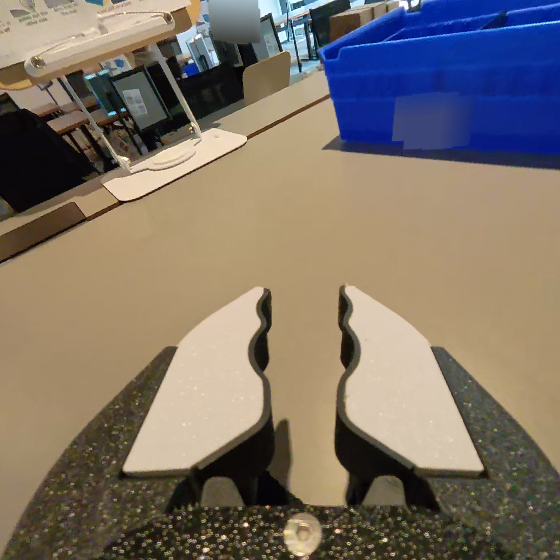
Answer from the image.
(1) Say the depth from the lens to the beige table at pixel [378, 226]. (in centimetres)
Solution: 29.4
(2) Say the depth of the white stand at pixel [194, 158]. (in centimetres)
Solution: 55.3
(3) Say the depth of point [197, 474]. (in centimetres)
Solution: 6.0
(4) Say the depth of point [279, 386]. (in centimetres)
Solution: 19.6
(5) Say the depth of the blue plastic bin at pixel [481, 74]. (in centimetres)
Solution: 30.5
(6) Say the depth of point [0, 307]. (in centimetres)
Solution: 36.6
